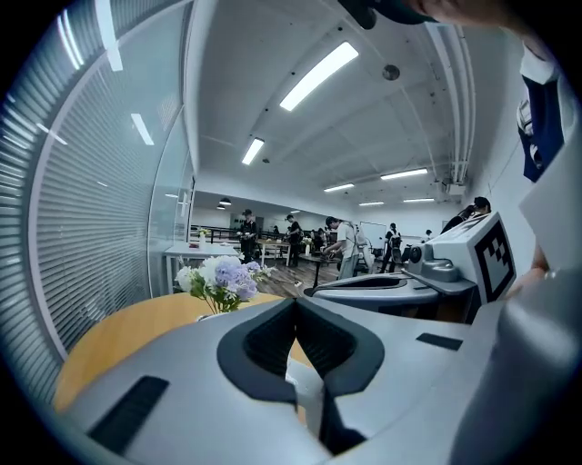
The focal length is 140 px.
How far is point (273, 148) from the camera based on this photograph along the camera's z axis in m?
3.833

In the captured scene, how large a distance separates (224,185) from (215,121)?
88.22 inches

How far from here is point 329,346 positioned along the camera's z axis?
6.3 centimetres

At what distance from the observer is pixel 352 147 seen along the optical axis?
3.270 meters

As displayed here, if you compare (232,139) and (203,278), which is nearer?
(203,278)

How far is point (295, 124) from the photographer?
2848mm

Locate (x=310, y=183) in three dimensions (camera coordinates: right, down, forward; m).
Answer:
(0.755, -1.981, 5.432)

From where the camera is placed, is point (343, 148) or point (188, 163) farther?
point (343, 148)

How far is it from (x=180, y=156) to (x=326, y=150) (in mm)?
3631

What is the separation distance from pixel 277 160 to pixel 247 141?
1.453 meters

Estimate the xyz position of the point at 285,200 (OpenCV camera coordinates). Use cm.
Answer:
(-23.2, -121.5, 514.3)

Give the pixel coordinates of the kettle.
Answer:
[305,392]

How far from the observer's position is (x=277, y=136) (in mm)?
3326

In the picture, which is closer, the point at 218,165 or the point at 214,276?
the point at 214,276

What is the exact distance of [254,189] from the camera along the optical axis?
4691 millimetres

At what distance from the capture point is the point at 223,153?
345.4 centimetres

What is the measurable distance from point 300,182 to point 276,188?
1028 mm

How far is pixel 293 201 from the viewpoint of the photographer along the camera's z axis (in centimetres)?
523.9
